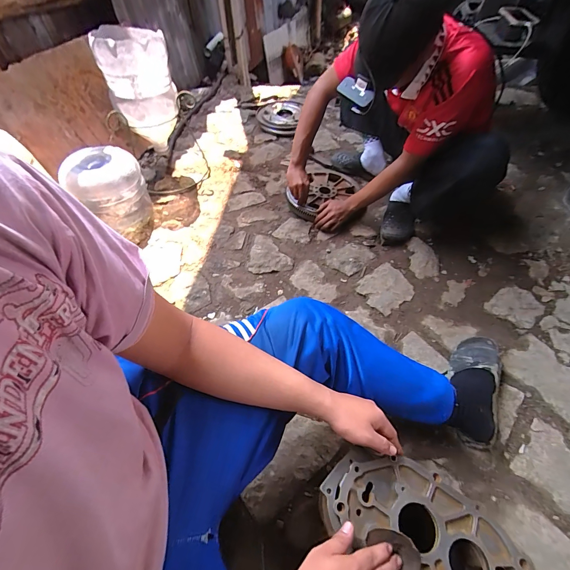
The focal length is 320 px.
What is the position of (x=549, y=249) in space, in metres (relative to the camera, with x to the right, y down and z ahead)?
(0.943, -0.125, 1.139)

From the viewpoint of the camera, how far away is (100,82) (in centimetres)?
139.8

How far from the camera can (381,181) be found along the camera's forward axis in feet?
3.67

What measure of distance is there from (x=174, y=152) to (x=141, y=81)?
49.0 centimetres

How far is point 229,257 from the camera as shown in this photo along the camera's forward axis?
1.17m

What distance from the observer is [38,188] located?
0.26 metres

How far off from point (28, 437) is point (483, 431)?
784 mm

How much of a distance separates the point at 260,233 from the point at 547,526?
3.654 ft

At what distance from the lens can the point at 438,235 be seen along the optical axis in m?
1.22

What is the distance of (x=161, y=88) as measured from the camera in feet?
3.73

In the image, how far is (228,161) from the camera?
1.54m

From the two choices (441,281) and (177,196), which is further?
(177,196)

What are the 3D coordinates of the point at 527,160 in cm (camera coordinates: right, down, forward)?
(120.9, -61.9, 159.2)

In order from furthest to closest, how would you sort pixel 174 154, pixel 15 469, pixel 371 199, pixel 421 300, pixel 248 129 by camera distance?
pixel 248 129
pixel 174 154
pixel 371 199
pixel 421 300
pixel 15 469

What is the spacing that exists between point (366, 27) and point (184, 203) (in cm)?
90.4

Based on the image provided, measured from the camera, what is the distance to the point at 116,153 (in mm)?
1147

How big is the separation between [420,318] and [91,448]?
94.1cm

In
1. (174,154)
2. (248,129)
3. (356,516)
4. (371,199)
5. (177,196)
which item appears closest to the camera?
(356,516)

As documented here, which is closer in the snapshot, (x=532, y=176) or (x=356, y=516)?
(x=356, y=516)

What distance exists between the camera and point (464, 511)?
0.50 metres

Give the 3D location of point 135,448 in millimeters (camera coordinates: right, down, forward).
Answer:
(-157, 172, 336)

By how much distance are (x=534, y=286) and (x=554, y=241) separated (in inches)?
10.25
